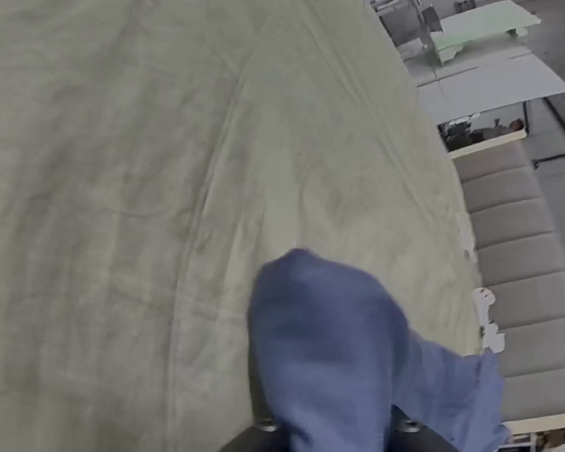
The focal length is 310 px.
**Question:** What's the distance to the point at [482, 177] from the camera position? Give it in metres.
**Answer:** 1.130 m

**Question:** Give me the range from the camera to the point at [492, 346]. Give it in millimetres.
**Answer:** 703 mm

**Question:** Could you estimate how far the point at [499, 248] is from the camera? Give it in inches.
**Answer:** 37.8 in

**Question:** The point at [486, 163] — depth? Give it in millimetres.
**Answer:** 1148 mm

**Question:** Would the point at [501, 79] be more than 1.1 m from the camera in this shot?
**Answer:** yes

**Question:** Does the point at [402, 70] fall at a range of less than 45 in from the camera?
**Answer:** yes

